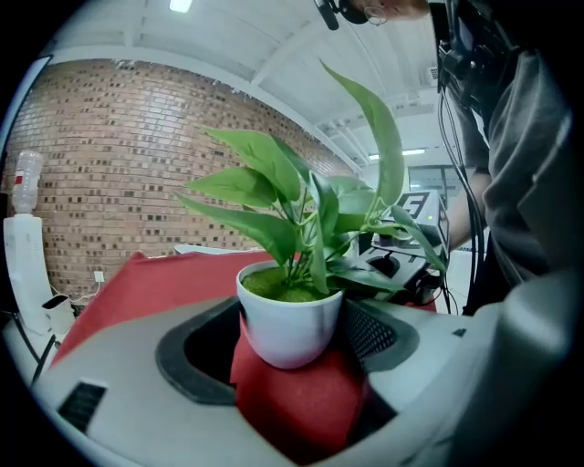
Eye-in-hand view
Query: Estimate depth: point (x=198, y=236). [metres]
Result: It's about 1.29 m away.
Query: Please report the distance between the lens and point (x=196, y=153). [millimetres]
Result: Close to 1182 mm.
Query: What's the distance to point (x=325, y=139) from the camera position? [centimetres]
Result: Approximately 279 cm.
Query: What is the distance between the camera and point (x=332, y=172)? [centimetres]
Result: Depth: 310 cm.
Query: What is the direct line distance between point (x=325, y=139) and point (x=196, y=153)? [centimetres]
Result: 271 cm
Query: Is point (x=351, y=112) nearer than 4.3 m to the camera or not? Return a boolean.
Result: True
